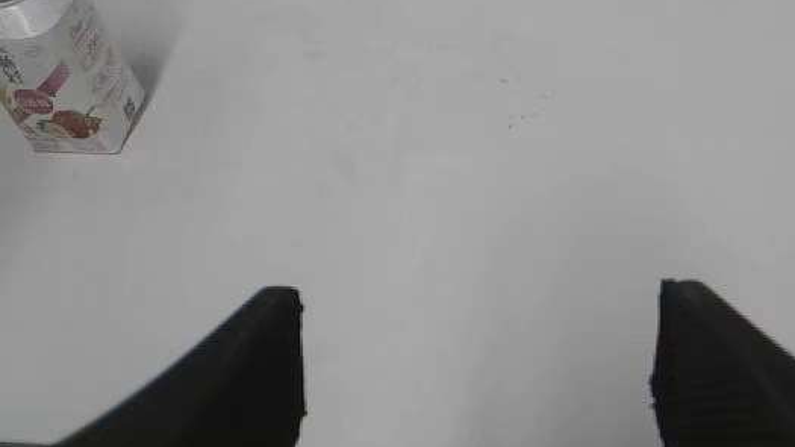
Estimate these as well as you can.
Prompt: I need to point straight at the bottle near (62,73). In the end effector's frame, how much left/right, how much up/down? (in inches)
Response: left by 8.5 inches, down by 1.5 inches

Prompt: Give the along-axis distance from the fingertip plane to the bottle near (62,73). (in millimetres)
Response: about 292 millimetres

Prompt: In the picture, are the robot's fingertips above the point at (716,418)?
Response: yes

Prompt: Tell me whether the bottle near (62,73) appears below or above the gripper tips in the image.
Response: above

